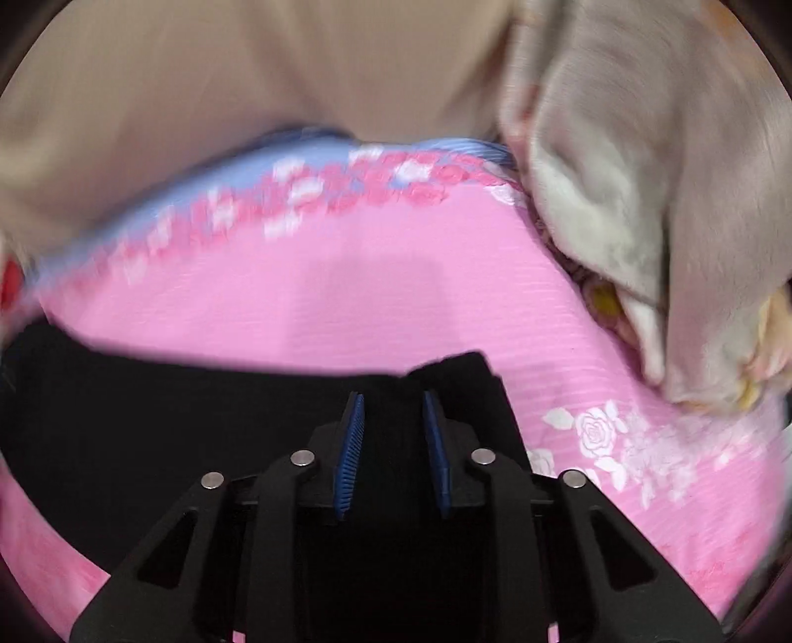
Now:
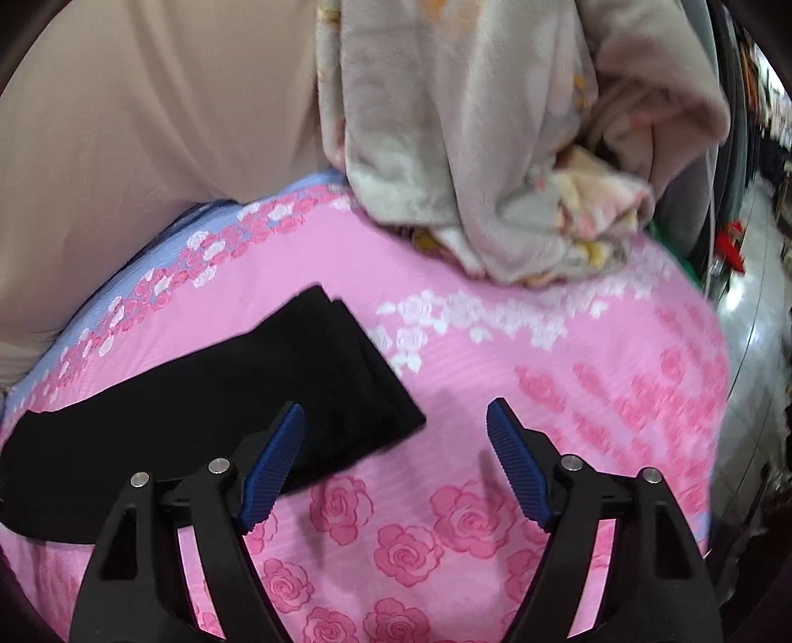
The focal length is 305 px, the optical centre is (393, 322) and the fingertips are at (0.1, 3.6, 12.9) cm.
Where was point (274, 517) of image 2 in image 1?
out of view
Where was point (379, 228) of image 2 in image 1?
[550, 252]
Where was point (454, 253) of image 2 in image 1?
[640, 342]
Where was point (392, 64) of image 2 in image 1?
[652, 46]
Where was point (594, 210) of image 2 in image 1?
[774, 352]
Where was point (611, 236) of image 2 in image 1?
[767, 382]
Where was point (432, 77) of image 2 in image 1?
[695, 96]
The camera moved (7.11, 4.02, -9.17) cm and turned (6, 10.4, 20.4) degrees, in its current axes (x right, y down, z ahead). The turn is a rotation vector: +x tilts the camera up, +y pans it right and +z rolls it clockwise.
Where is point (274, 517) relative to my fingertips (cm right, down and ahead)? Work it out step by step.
Match in image 1: out of view, so can't triangulate
Depth by eye ~ 13.5 cm
Right of the camera ~ -6.7 cm
Down from the camera ~ 10.9 cm
Offset = (right, down, depth) - fingertips = (-6.7, 10.9, 13.5) - (0.1, 3.6, 12.9) = (-6.8, 7.3, 0.6) cm
Between the fingers? no
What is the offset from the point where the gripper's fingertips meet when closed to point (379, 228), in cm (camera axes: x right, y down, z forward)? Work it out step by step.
Match in image 1: (550, 252)
Lens distortion: too large to triangulate
Depth by eye ~ 29.9 cm
Right of the camera ~ -1.5 cm
Down from the camera ~ -9.6 cm
Offset = (right, down, depth) - fingertips = (-1.5, -9.6, 29.9) - (0.1, 3.6, 12.9) = (-1.6, -13.2, 17.0) cm
Between the fingers? no
